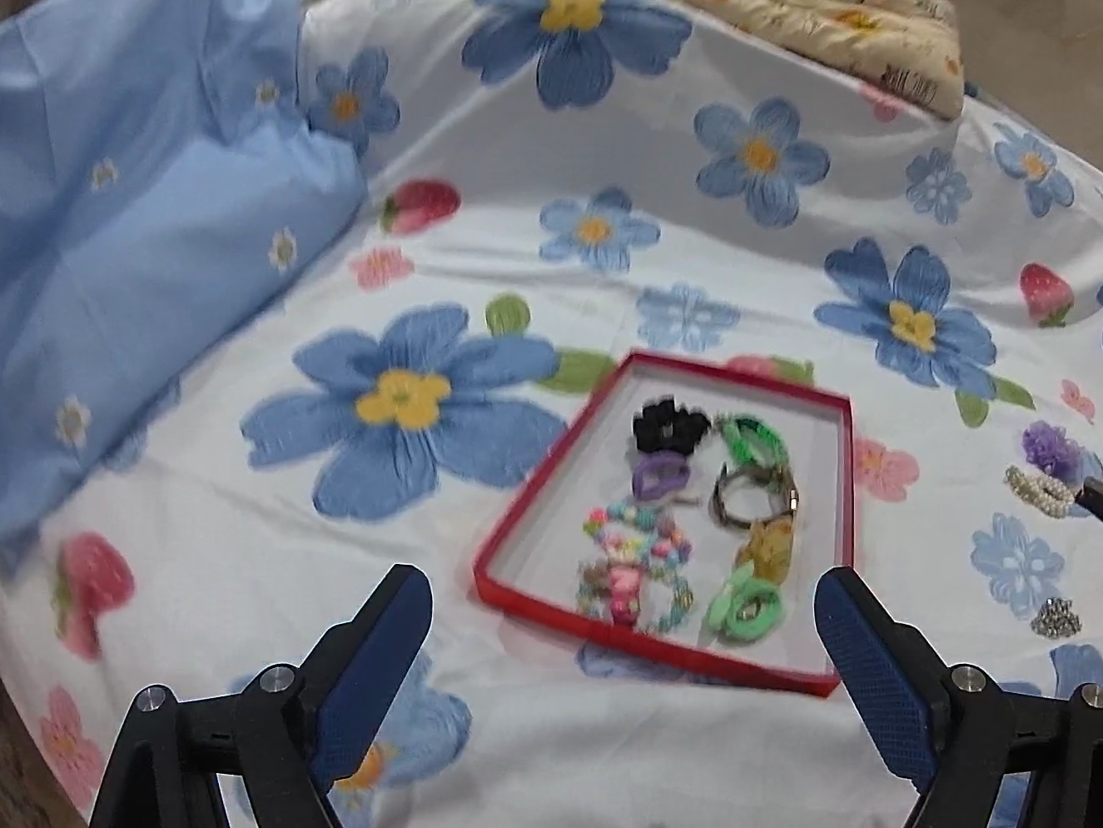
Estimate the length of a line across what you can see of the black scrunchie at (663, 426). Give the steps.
Real size ≈ 6.2 cm
Opposite edges: (633, 423), (708, 430)
Size in the image = sqrt((708 - 633)^2 + (430 - 423)^2) = 75 px
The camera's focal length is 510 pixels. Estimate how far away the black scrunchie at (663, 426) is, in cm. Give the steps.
Distance = focal length * real size / size in the image = 510 * 6.2 / 75 = 42.2 cm
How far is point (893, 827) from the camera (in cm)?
16.3
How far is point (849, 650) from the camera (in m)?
0.092
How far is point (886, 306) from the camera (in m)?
0.599
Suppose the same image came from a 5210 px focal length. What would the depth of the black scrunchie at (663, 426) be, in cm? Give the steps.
Distance = focal length * real size / size in the image = 5210 * 6.2 / 75 = 430.7 cm
